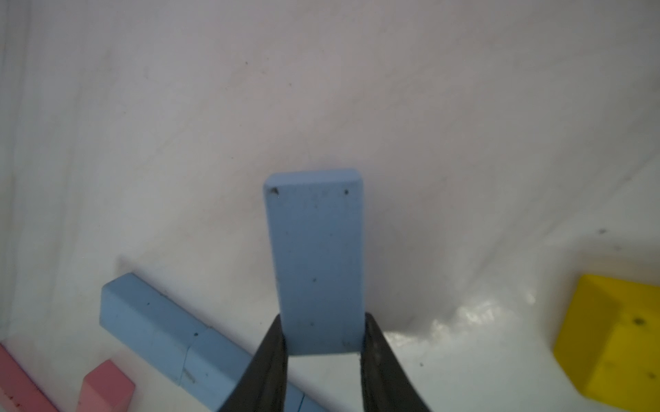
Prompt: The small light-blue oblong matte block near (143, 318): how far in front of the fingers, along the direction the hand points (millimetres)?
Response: 16

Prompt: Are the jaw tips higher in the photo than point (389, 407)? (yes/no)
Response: yes

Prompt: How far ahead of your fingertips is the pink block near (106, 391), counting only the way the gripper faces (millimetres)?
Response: 18

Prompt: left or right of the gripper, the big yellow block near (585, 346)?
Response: right

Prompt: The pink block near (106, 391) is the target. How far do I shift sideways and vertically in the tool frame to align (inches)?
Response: left: 6 and down: 3

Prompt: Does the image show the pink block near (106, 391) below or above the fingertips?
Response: below

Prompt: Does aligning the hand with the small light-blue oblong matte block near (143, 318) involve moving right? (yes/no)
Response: no

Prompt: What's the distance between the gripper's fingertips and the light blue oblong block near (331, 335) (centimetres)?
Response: 2

